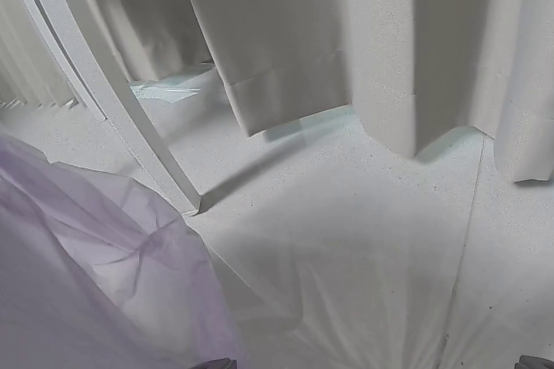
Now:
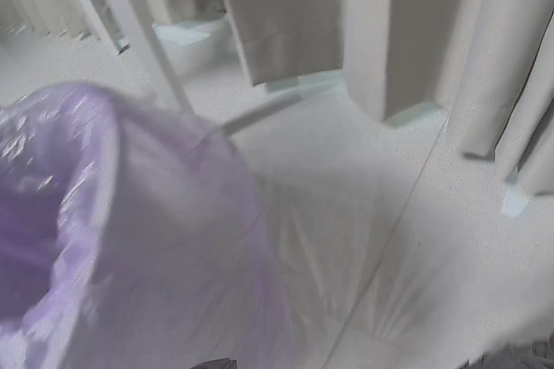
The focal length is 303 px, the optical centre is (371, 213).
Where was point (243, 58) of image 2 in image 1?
[234, 104]
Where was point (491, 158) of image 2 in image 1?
[552, 181]
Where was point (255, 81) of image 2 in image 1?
[251, 129]
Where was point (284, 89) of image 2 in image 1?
[287, 136]
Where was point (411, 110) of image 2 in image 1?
[444, 139]
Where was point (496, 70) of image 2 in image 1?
out of view
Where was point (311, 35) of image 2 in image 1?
[311, 66]
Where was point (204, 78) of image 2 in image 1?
[194, 135]
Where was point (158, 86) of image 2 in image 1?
[138, 148]
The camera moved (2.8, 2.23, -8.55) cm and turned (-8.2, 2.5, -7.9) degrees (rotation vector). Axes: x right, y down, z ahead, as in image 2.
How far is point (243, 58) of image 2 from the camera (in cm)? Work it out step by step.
Same point in image 1: (234, 104)
Lens distortion: too large to triangulate
Depth ≈ 40.6 cm
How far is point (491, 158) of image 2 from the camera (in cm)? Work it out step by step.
Same point in image 1: (552, 181)
Lens distortion: too large to triangulate
Depth ≈ 41.9 cm
